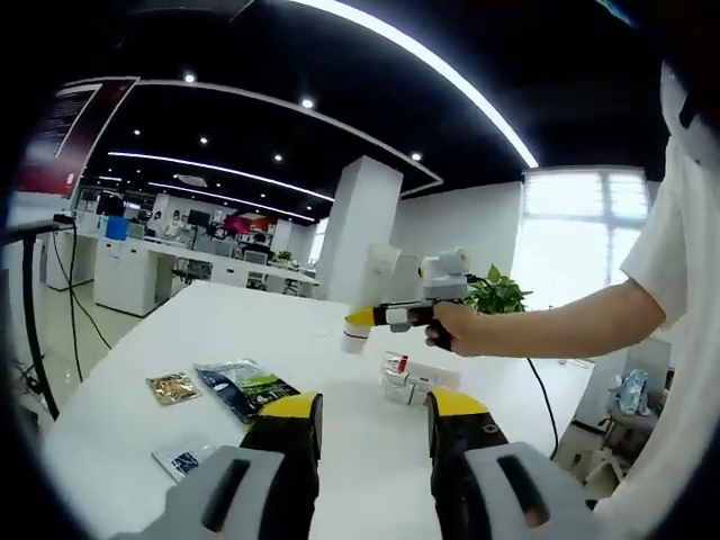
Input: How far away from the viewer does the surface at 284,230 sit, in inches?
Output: 202.5 inches.
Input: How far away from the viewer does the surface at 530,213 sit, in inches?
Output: 87.8 inches.
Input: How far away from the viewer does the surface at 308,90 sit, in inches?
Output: 73.3 inches.
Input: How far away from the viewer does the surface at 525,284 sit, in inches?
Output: 86.2 inches.
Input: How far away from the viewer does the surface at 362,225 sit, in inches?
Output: 119.3 inches.
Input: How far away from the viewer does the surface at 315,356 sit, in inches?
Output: 18.0 inches.
